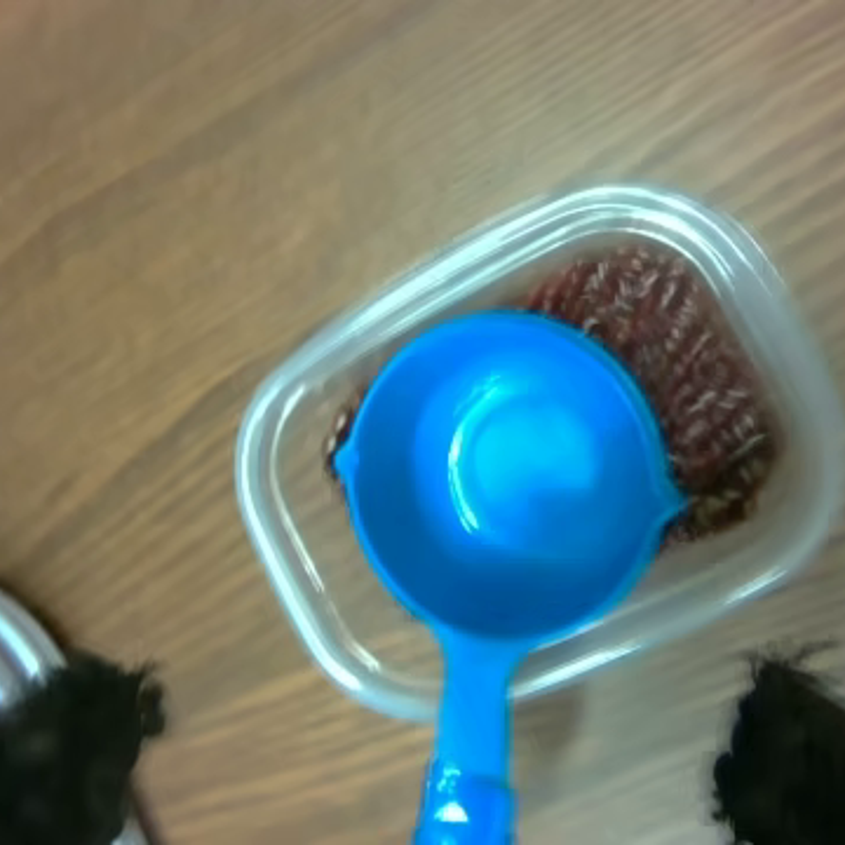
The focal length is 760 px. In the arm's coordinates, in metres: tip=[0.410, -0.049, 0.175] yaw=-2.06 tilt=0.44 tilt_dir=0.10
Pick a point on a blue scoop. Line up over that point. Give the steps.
Blue scoop: pixel (503, 456)
Where the gripper would land: (561, 510)
Offset right in the picture ~ -0.019 m
Offset up in the picture ~ 0.014 m
Picture right, in the arm's axes = (cos(yaw), sin(yaw)) = (cos(-2.06), sin(-2.06)) = (-0.470, -0.883)
Picture up, in the arm's axes = (-sin(yaw), cos(yaw)) = (0.883, -0.470)
Move = offset right * picture right + offset up * picture up = -0.019 * (-0.470, -0.883) + 0.014 * (0.883, -0.470) = (0.021, 0.010) m
Target = tip + move = (0.410, -0.049) + (0.021, 0.010) = (0.431, -0.039) m
Distance to move = sqrt(0.021**2 + 0.010**2) = 0.023 m
Already lined up (within 0.02 m)? 0.023 >= 0.02, so no
